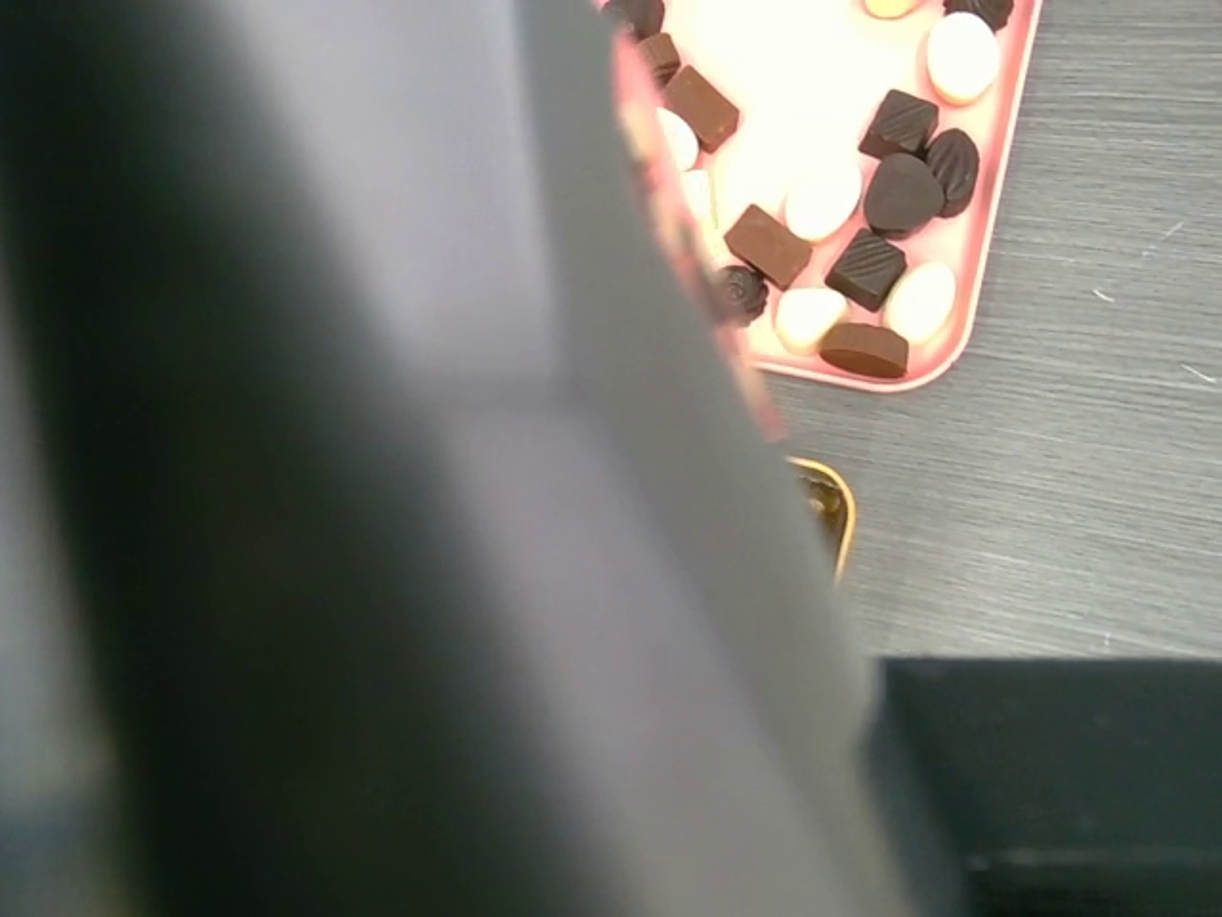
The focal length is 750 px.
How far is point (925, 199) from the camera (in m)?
0.313
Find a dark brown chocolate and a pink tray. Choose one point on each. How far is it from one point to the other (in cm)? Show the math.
Dark brown chocolate: pixel (757, 239), depth ≈ 32.8 cm
Pink tray: pixel (778, 56), depth ≈ 35.0 cm
Difference across the image ≈ 9.5 cm
Depth difference = 35.0 - 32.8 = 2.2 cm
Straight-line distance = sqrt(difference across the image^2 + depth difference^2) = sqrt(9.5^2 + 2.2^2) = 9.8 cm
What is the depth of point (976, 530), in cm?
30.9
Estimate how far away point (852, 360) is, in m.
0.315
